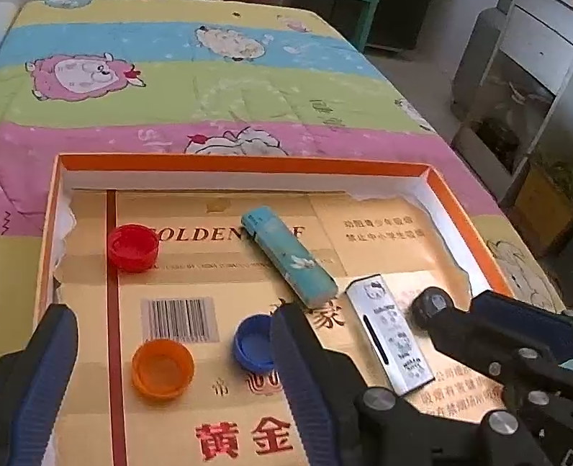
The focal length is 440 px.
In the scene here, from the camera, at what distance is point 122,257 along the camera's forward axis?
0.772ft

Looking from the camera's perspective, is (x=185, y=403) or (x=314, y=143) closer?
(x=185, y=403)

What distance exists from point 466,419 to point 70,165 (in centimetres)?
30.4

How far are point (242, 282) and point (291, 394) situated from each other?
161 mm

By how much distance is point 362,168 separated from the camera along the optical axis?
1.135 ft

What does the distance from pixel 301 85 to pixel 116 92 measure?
0.687 ft

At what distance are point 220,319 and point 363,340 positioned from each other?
0.09m

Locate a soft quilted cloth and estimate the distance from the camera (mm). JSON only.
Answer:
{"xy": [111, 99], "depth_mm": 374}

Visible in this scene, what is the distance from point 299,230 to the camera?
312 millimetres

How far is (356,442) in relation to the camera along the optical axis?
0.08 metres

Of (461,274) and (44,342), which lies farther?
(461,274)

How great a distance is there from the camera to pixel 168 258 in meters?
0.26

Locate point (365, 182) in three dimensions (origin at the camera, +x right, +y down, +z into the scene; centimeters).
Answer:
(6.5, -3.9, 35.5)

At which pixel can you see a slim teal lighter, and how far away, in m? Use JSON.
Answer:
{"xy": [291, 261], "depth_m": 0.270}

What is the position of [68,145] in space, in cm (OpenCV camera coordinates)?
(-16.9, -6.9, 31.1)

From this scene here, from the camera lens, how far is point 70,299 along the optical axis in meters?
0.21

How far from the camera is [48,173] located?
0.28 metres

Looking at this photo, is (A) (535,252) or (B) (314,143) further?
(A) (535,252)

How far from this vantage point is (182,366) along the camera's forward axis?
208 mm
